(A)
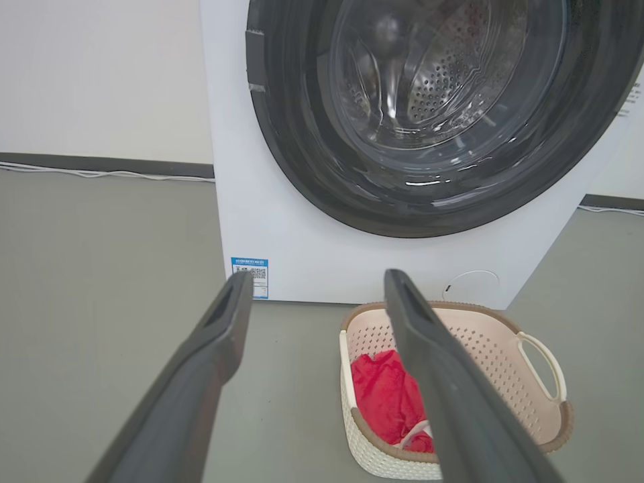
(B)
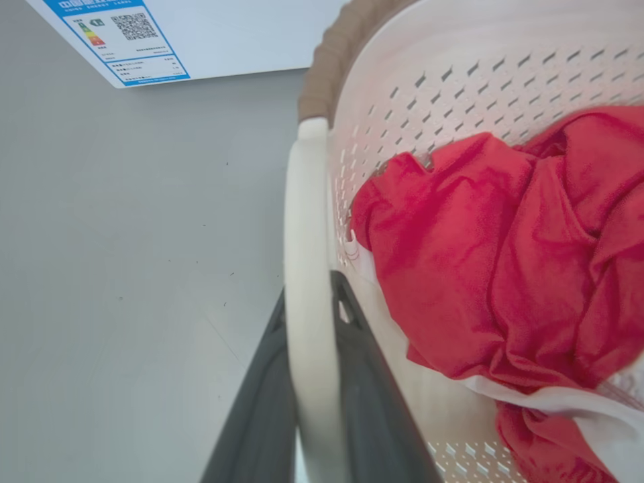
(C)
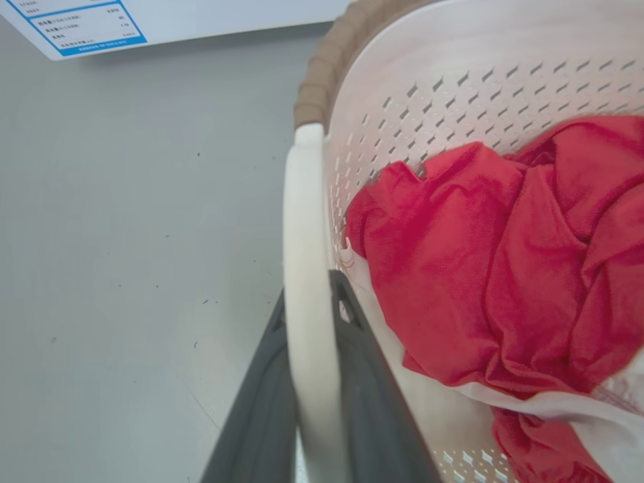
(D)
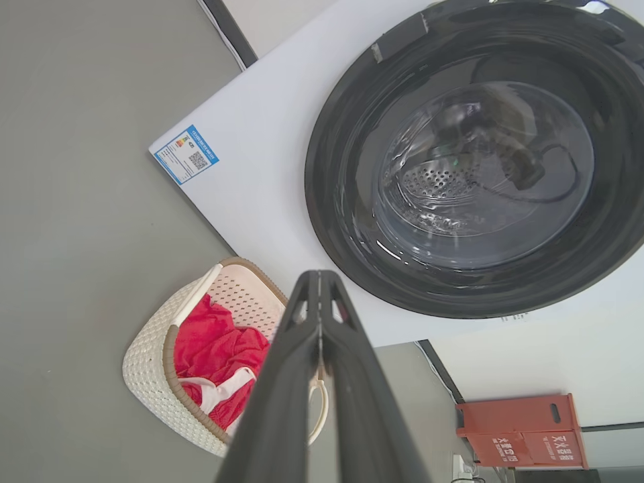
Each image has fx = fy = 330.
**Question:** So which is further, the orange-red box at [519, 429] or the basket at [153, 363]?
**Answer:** the orange-red box

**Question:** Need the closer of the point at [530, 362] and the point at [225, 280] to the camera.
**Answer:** the point at [225, 280]

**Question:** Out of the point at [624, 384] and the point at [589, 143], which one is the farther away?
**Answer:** the point at [624, 384]

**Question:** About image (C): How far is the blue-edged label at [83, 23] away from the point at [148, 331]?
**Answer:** 23.4 centimeters

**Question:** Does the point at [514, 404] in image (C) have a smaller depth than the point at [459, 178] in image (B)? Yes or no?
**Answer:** yes

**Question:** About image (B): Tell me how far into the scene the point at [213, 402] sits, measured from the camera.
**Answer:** 23.7 centimeters

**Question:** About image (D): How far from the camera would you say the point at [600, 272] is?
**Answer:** 50.1 centimeters

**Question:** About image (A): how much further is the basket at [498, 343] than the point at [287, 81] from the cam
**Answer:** 15.7 centimeters

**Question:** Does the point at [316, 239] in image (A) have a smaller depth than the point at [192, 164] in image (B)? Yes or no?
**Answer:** no

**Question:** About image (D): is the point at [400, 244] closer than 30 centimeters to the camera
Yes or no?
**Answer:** no

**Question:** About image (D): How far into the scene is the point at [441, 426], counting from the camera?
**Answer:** 139.8 centimeters

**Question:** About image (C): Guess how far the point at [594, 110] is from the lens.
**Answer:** 18.7 centimeters

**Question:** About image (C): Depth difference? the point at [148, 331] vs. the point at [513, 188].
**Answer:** 3.3 centimeters

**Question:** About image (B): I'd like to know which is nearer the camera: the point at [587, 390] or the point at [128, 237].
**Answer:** the point at [587, 390]

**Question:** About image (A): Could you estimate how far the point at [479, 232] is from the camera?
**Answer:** 60.3 centimeters

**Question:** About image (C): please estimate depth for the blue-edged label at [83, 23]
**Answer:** 23.4 centimeters

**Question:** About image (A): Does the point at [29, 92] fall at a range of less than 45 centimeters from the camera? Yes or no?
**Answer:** no

